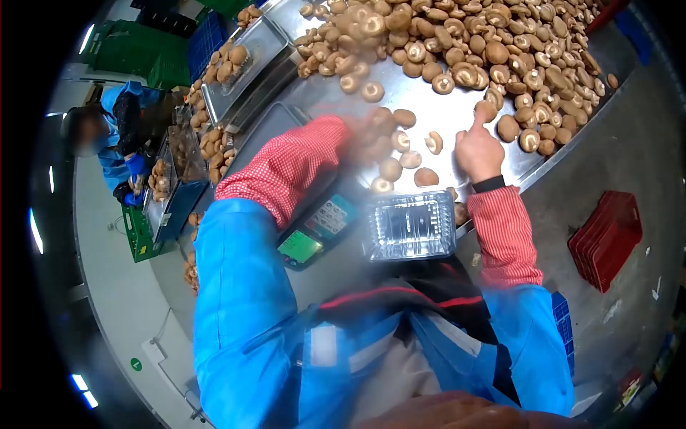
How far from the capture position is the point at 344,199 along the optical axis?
47.7 cm

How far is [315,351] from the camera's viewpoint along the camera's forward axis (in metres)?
0.162

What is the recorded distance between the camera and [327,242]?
1.800 feet

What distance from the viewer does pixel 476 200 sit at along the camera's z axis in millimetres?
324

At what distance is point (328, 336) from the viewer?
177mm

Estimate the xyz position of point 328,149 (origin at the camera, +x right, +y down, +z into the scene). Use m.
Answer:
(-0.062, -0.100, 0.333)

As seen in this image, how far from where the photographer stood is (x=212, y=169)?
1.888 ft

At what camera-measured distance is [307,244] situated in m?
0.535

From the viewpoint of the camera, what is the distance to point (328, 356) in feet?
0.516

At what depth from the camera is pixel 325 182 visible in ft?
1.299

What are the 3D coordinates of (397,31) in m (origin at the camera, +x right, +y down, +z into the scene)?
(0.068, -0.406, 0.361)
